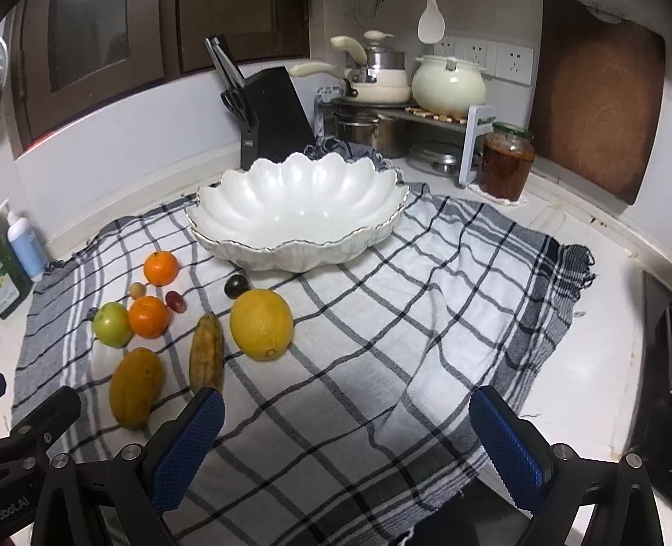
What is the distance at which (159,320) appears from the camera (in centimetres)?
26.5

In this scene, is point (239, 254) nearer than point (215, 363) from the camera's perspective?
No

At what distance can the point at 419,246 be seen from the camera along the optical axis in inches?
14.99

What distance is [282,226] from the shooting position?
42.8 centimetres

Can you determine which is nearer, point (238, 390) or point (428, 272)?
point (238, 390)

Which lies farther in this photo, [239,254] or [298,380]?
[239,254]

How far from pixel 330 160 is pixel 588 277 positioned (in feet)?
1.485

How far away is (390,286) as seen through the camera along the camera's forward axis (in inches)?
12.67

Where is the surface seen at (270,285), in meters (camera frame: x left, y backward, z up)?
(0.073, -0.331, -0.013)

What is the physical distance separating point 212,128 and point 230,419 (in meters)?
0.625

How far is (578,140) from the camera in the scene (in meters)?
0.400

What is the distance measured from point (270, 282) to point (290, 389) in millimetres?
140

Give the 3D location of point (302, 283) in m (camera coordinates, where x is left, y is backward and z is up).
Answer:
(0.038, -0.331, -0.012)

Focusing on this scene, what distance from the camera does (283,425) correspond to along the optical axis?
205 mm

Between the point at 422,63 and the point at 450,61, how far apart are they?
8.2 centimetres

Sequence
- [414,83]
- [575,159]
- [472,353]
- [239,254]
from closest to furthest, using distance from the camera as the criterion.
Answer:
[472,353] → [239,254] → [575,159] → [414,83]

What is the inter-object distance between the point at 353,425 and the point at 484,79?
28.81 inches

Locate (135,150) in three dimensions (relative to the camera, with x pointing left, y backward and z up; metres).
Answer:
(0.427, -0.490, 0.273)

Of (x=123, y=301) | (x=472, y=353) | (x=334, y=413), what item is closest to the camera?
(x=334, y=413)

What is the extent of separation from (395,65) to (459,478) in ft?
2.425

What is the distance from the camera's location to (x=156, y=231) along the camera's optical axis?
1.485ft

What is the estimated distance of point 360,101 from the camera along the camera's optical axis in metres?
0.593

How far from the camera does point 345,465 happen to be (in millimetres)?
190
